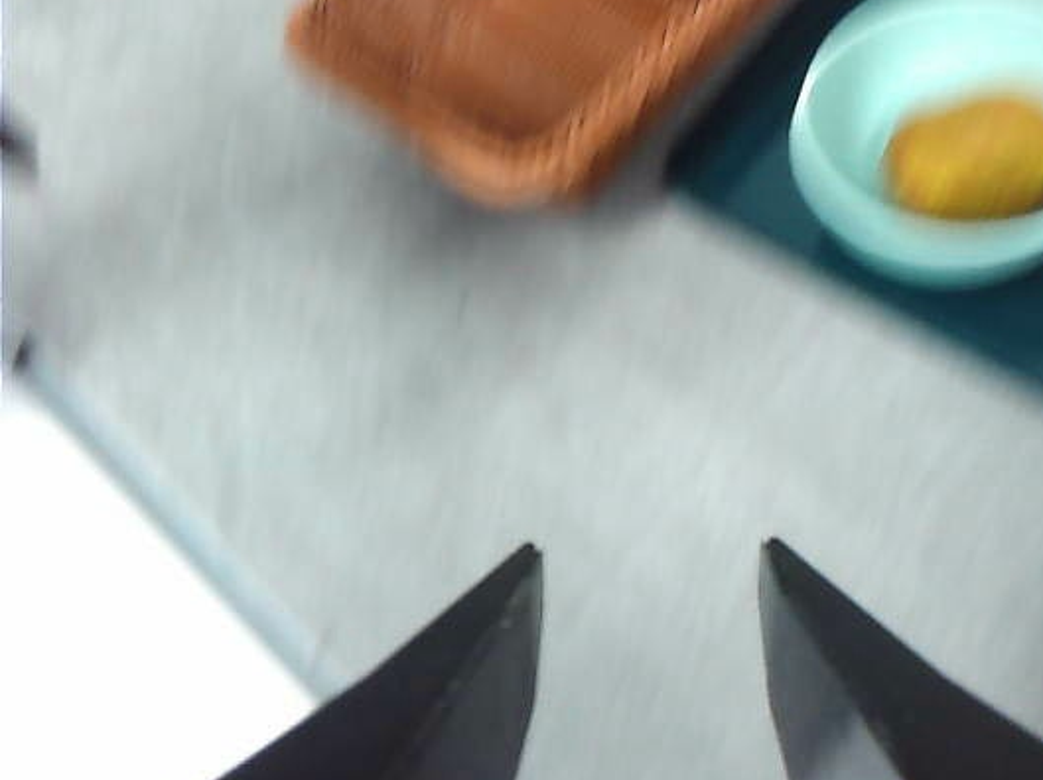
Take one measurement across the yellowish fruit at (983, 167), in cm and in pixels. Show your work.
True size: about 4.9 cm
Edges: (978, 92), (987, 220)
Apparent size = sqrt((987 - 978)^2 + (220 - 92)^2) = 128 px
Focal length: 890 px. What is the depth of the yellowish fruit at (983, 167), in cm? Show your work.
Distance = focal length * true size / apparent size = 890 * 4.9 / 128 = 34.1 cm
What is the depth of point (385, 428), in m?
0.390
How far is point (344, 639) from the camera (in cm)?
35.4
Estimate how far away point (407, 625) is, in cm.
35.0
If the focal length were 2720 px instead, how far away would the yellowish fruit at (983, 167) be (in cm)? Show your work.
Distance = focal length * true size / apparent size = 2720 * 4.9 / 128 = 104.1 cm
